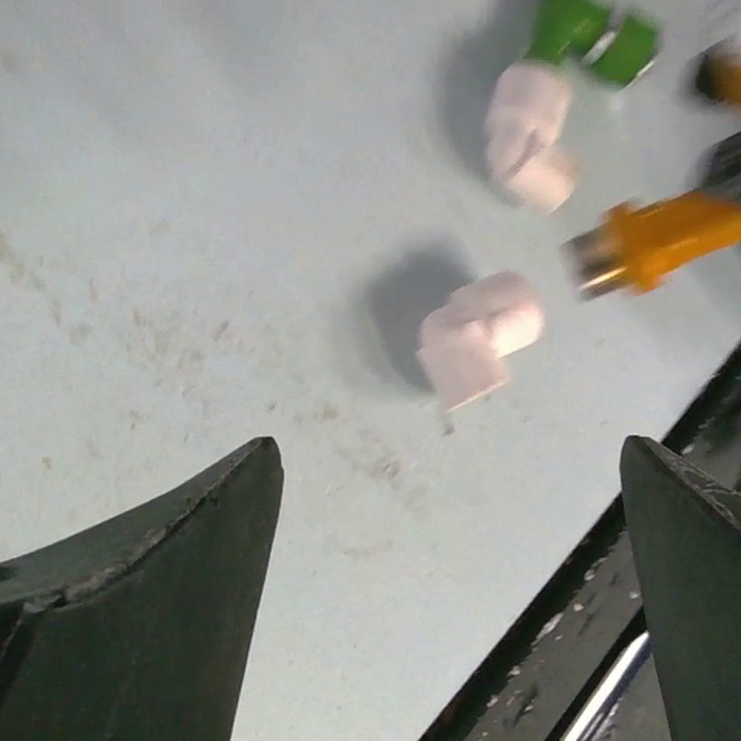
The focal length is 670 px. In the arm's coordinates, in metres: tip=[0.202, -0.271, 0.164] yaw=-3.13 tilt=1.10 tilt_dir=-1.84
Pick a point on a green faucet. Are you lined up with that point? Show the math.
Green faucet: pixel (587, 31)
Where the gripper would land if lowered straight down: (285, 459)
Gap right in the image: about 0.142 m
Gap up in the image: about 0.225 m
Image right, in the arm's axes = (cos(yaw), sin(yaw)) = (cos(-3.13), sin(-3.13)) = (-1.000, -0.012)
Image up, in the arm's axes = (-sin(yaw), cos(yaw)) = (0.012, -1.000)
Move = gap right * image right + gap up * image up = 0.142 * (-1.000, -0.012) + 0.225 * (0.012, -1.000) = (-0.139, -0.227) m
New position = tip + move = (0.202, -0.271) + (-0.139, -0.227) = (0.063, -0.498) m
Length of the move = sqrt((-0.139)^2 + (-0.227)^2) = 0.266 m
Lined up (within 0.02 m)? 0.266 >= 0.02, so no
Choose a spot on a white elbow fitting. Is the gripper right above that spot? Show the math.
White elbow fitting: pixel (488, 323)
Where the gripper would land if lowered straight down: (285, 459)
Gap right in the image: about 0.079 m
Gap up in the image: about 0.060 m
Image right, in the arm's axes = (cos(yaw), sin(yaw)) = (cos(-3.13), sin(-3.13)) = (-1.000, -0.012)
Image up, in the arm's axes = (-sin(yaw), cos(yaw)) = (0.012, -1.000)
Move = gap right * image right + gap up * image up = 0.079 * (-1.000, -0.012) + 0.060 * (0.012, -1.000) = (-0.078, -0.061) m
New position = tip + move = (0.202, -0.271) + (-0.078, -0.061) = (0.124, -0.332) m
Length of the move = sqrt((-0.078)^2 + (-0.061)^2) = 0.099 m
Lined up (within 0.02 m)? 0.099 >= 0.02, so no
